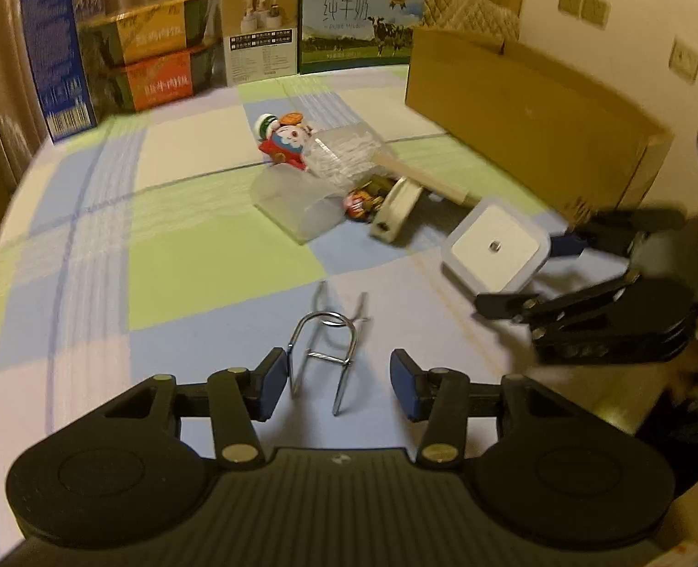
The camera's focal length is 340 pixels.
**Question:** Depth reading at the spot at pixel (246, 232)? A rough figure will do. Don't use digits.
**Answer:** twenty-six centimetres

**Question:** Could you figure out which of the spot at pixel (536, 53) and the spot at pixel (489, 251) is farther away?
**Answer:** the spot at pixel (536, 53)

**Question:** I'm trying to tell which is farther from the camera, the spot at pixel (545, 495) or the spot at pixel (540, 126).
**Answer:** the spot at pixel (540, 126)

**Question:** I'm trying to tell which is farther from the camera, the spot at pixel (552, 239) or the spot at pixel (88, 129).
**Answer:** the spot at pixel (88, 129)

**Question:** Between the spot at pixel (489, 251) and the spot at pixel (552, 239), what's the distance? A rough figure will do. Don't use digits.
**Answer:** five centimetres

